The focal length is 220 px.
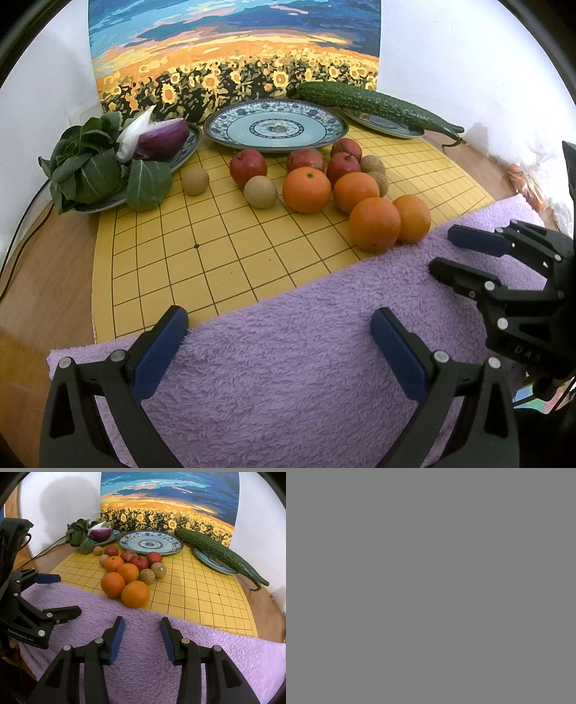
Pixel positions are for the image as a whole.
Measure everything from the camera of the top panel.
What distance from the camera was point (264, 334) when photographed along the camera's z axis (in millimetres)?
104

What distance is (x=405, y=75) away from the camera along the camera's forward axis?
30.4cm

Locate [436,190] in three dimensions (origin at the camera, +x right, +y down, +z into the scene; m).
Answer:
(0.176, -0.060, 0.194)

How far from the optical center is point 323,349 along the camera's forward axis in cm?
9.9

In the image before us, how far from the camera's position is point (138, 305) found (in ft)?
0.384

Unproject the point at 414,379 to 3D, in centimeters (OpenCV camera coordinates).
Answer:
(4.9, 4.8, 5.7)

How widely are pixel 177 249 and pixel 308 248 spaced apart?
0.091m

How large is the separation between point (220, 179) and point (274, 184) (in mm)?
50

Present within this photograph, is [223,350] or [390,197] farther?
[390,197]

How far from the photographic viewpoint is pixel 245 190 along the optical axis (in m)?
0.156

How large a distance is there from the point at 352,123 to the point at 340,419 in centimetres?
35.1

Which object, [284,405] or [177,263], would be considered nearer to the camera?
[284,405]

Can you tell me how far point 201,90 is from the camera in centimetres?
25.0

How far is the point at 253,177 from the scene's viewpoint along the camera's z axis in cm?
15.6

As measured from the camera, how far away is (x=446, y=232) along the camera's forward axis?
0.484ft

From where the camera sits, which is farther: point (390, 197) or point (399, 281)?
point (390, 197)

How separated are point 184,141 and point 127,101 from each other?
0.528 ft

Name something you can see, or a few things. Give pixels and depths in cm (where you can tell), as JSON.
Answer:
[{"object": "sunflower painting", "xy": [234, 54]}, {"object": "empty blue patterned plate", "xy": [274, 124], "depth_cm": 25.8}, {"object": "purple cabbage", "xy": [161, 140], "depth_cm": 16.1}, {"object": "yellow grid board", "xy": [216, 259], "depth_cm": 13.9}, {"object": "purple towel", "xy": [288, 377], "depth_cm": 9.1}, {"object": "long cucumber", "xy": [374, 104], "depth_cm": 25.8}]
